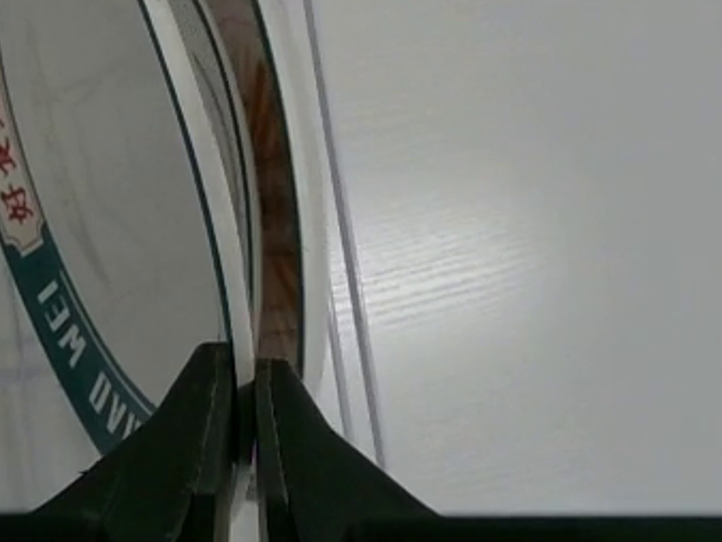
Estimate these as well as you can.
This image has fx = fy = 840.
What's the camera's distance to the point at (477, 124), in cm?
41.7 centimetres
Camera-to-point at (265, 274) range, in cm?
19.9 centimetres
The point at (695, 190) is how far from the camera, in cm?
44.3 centimetres
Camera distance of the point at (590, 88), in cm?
43.2 centimetres
